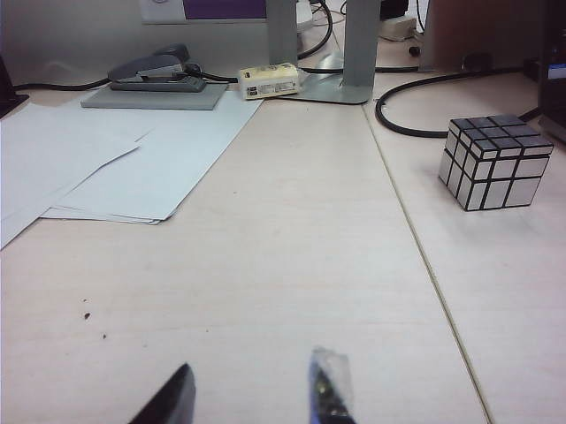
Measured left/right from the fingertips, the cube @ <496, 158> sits 16.1 centimeters to the right.
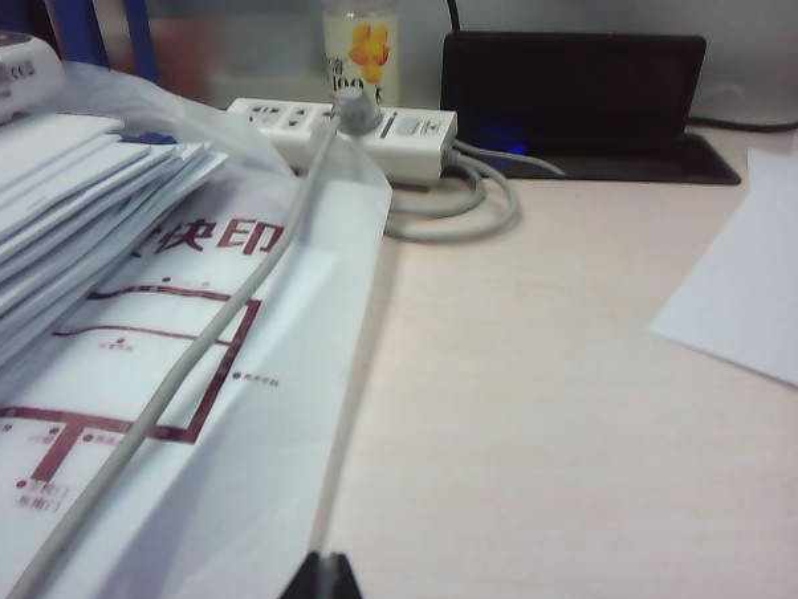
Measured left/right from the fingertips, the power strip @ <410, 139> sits 2.4 centimeters to the right.
